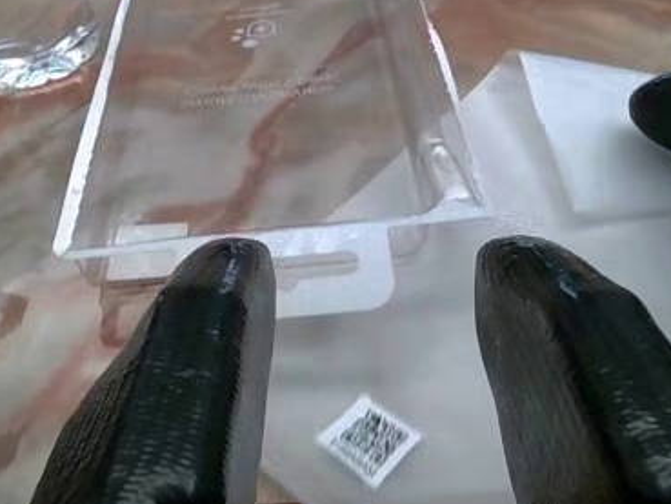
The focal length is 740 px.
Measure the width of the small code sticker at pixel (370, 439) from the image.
1.5 cm

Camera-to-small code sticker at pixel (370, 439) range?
14.8 cm

